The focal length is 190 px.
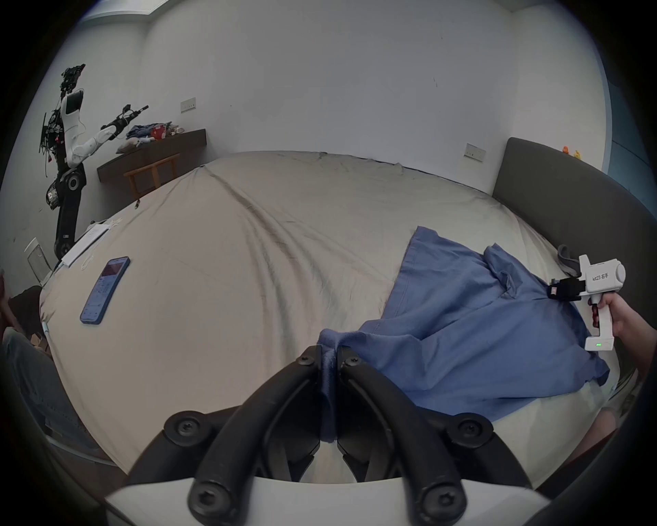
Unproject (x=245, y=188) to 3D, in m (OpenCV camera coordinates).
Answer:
(-0.270, -0.245, 0.567)

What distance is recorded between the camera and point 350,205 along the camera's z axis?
0.501 metres

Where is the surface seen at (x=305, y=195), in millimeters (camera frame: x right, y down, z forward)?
(-67, -198, 536)

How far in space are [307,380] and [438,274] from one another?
0.306 m

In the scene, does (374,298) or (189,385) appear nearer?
(189,385)

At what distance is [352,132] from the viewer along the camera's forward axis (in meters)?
1.067

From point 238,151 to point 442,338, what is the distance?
63.03 inches

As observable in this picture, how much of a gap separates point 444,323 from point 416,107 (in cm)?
131.9

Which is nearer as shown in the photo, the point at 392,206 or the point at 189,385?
the point at 189,385

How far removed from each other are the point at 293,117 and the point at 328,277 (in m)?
1.259

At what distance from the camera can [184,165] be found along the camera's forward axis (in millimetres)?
1159

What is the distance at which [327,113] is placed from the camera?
1005 millimetres

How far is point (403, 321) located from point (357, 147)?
123.7cm

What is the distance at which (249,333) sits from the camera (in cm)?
20.8

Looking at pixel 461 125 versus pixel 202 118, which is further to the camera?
pixel 202 118

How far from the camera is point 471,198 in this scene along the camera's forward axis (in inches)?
31.96

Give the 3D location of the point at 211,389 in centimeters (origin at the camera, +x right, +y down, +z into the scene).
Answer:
(-12.1, 13.0, 15.0)

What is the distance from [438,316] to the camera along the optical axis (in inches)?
8.82

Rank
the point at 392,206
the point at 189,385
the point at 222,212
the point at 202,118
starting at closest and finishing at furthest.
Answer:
1. the point at 189,385
2. the point at 222,212
3. the point at 392,206
4. the point at 202,118

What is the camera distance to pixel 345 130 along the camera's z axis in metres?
1.065

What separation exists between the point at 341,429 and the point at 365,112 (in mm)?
1386

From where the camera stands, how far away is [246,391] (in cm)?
15.8

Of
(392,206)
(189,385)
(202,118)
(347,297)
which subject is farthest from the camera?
(202,118)
